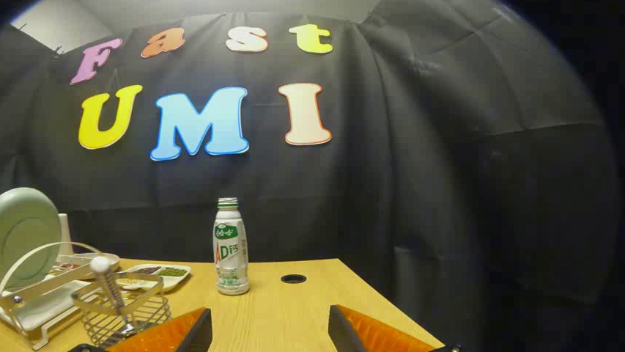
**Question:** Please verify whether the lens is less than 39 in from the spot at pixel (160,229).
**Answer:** yes

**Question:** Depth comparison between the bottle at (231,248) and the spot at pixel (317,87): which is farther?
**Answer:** The spot at pixel (317,87) is the more distant one.

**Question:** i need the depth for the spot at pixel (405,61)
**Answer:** Close to 779 mm.

